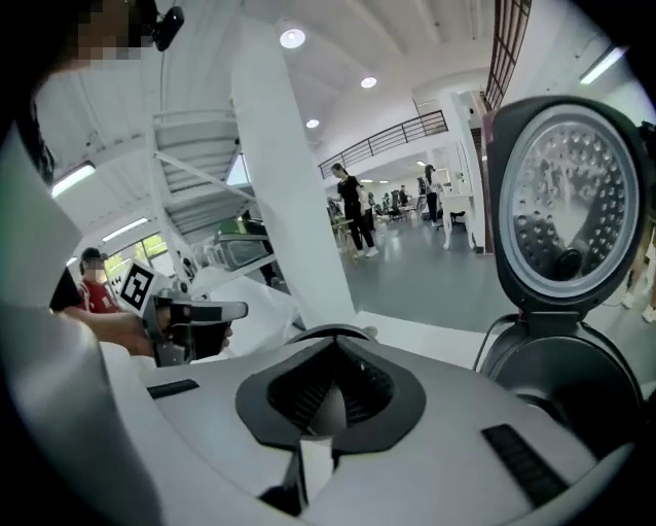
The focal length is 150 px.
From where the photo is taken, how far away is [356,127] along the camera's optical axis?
4.782 metres

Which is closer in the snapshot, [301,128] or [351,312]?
[301,128]

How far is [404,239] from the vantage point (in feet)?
10.142

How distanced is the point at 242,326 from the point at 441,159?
621.9 cm

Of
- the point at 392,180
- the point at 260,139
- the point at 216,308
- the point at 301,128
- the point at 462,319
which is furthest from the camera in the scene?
the point at 392,180

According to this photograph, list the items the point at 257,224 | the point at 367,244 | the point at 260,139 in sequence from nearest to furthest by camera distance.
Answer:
the point at 260,139
the point at 257,224
the point at 367,244

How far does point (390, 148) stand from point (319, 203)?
233.31 inches

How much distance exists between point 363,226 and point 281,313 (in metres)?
2.034

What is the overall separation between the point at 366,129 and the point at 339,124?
1.155m

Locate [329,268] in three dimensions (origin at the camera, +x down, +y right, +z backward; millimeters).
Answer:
(27, 8, -800)

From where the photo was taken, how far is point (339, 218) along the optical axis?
2404 mm

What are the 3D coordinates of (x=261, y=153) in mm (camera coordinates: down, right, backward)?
(-456, -282, -549)

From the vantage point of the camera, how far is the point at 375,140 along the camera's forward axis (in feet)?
15.638

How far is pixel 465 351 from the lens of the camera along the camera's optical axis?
285 mm

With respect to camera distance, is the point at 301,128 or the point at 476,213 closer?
the point at 301,128

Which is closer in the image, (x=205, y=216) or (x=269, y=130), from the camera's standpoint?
(x=269, y=130)

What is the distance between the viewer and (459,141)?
4.669 feet

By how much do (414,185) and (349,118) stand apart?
3645 mm

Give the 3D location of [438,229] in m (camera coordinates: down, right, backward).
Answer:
(-0.761, 2.453, -2.956)

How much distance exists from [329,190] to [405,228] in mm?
4125

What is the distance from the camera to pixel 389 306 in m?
1.477

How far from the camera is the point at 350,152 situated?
5.575 meters

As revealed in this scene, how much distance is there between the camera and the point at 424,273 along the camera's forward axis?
175.6cm
